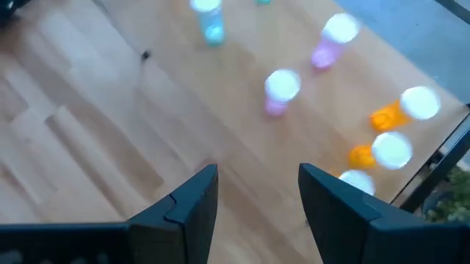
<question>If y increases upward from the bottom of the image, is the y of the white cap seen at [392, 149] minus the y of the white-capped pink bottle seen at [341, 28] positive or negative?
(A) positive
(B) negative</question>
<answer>(B)</answer>
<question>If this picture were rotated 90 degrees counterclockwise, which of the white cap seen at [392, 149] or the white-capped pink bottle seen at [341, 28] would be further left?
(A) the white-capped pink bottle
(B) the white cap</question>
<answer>(A)</answer>
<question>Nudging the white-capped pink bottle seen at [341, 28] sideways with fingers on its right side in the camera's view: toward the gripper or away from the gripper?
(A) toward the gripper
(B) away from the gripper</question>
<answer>(A)</answer>
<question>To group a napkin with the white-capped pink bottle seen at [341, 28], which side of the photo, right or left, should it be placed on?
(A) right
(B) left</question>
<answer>(A)</answer>
